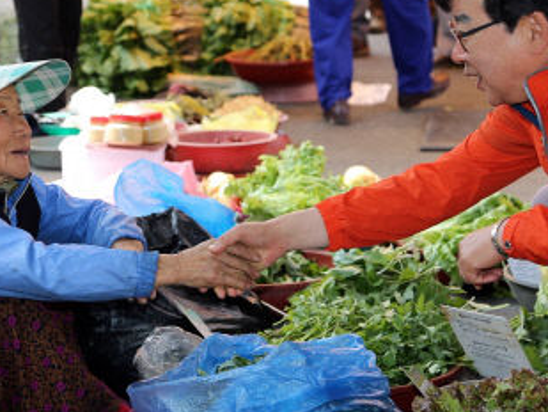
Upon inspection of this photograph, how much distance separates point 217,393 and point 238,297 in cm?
94

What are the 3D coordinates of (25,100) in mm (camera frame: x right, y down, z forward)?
(-704, -299, 4229)

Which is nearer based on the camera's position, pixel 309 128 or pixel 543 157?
pixel 543 157

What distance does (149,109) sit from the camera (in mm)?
6802

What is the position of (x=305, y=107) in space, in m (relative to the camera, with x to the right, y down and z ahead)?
(0.19, -0.58, 8.83)

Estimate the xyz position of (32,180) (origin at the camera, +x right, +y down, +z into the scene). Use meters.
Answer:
(-0.67, -0.07, 4.17)

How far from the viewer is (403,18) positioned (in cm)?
809

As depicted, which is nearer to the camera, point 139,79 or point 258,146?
point 258,146

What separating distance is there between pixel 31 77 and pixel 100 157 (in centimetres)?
227

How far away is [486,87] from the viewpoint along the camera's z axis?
3.45 m

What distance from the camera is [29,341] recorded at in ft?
12.2

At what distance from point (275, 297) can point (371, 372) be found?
4.18ft

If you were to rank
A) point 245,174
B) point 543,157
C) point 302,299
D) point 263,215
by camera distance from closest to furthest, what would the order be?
point 543,157 < point 302,299 < point 263,215 < point 245,174

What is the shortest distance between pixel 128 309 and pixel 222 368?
1.58 feet

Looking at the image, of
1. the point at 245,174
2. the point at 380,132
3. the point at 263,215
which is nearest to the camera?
the point at 263,215

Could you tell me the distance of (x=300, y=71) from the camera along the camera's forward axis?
29.8 ft

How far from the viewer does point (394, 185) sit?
3816 millimetres

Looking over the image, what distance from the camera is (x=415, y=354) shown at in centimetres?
390

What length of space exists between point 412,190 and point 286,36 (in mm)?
5549

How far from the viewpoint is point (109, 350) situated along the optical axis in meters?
4.02

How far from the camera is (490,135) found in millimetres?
3775

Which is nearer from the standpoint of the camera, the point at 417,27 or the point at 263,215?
the point at 263,215

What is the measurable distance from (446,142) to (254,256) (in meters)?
3.88
